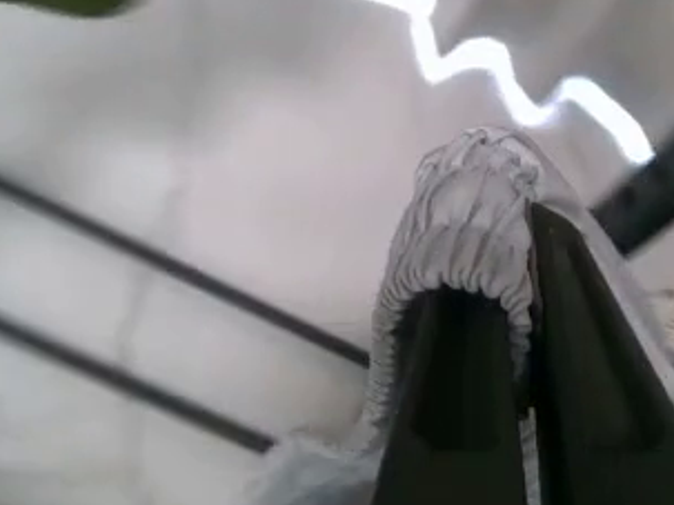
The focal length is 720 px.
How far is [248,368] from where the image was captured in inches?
33.97

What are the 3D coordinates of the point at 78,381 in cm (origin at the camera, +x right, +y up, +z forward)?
(-26.9, -13.7, 81.6)

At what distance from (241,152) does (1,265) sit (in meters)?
0.312

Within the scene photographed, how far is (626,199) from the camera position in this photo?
0.393m

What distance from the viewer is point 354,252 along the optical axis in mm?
961

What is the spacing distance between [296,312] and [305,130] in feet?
0.893

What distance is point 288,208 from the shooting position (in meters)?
0.966

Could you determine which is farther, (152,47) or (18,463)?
(152,47)

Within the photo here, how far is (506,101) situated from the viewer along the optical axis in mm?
1135

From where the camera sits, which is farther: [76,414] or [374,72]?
[374,72]

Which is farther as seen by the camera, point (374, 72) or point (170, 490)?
point (374, 72)

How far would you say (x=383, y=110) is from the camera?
1.073m

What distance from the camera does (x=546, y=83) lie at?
111.3 centimetres

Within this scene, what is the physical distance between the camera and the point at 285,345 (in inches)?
34.79

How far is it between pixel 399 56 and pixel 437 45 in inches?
2.63

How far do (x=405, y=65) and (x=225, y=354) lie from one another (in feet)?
1.758

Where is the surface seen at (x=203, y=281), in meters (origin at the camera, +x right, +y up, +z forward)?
(-0.155, -0.034, 0.895)

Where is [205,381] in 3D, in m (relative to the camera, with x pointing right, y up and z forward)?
(-0.144, -0.145, 0.845)

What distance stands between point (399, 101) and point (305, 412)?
1.609 ft

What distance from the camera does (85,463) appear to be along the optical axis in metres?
0.783

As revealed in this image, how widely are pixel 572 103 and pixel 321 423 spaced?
677 mm
